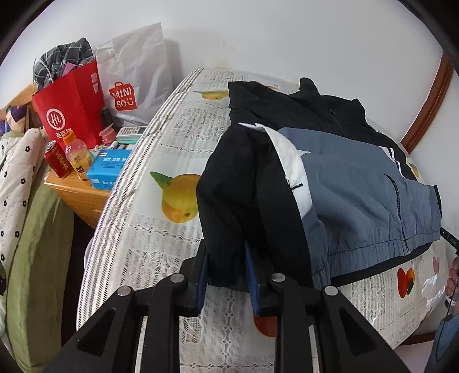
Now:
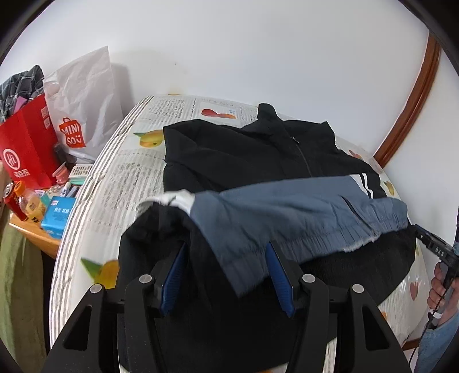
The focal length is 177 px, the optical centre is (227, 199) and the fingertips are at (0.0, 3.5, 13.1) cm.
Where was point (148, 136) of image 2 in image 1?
[208, 93]
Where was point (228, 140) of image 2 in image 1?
[279, 101]
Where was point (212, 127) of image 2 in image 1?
[266, 89]
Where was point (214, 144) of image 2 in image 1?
[268, 102]
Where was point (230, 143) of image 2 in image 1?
[281, 102]
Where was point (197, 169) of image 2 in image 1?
[258, 112]
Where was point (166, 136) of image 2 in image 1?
[231, 88]
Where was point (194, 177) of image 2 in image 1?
[256, 118]
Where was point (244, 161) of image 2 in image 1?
[295, 114]
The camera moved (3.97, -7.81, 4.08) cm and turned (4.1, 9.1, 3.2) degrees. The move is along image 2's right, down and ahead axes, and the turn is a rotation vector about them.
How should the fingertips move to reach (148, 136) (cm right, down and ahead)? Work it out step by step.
Same point in image 1: (208, 93)
Lens distortion: too large to triangulate
Depth by eye ~ 27.6 cm
Right of the camera ~ -14.1 cm
Down from the camera ~ -11.2 cm
From the fingertips = (right, down, depth) - fingertips = (-14.1, -11.2, 27.6) - (0.0, 3.5, 13.1) = (-14.1, -14.7, 14.5) cm
If I closed now, would that point be between the fingertips? no
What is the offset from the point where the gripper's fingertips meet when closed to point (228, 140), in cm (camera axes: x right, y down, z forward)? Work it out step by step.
Same point in image 1: (279, 101)
Lens distortion: too large to triangulate
Depth by eye ~ 28.9 cm
Right of the camera ~ 0.1 cm
Down from the camera ~ -10.0 cm
From the fingertips = (right, down, depth) - fingertips = (0.1, -10.0, 28.9) - (0.0, 3.5, 13.1) = (0.1, -13.5, 15.8) cm
If I closed now, would that point be between the fingertips? no
